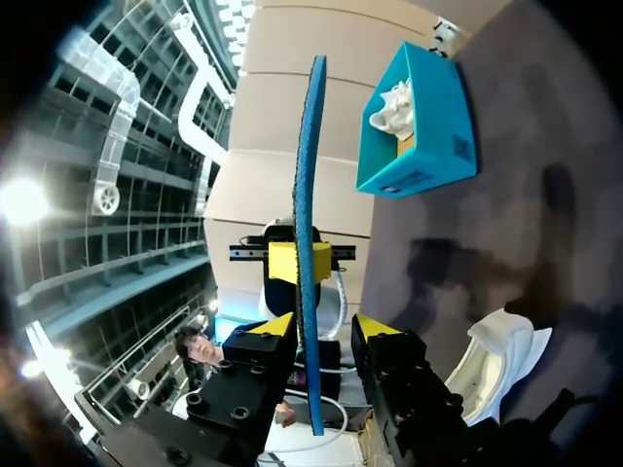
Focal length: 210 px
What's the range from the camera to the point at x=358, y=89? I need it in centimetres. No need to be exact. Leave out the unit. 148
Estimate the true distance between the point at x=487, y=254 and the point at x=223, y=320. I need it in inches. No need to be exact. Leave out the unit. 81
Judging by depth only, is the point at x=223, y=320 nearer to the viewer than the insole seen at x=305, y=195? No.
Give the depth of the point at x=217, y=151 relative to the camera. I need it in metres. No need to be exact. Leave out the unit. 4.65
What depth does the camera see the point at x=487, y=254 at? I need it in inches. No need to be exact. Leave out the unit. 10
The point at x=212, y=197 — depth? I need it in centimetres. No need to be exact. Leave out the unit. 151
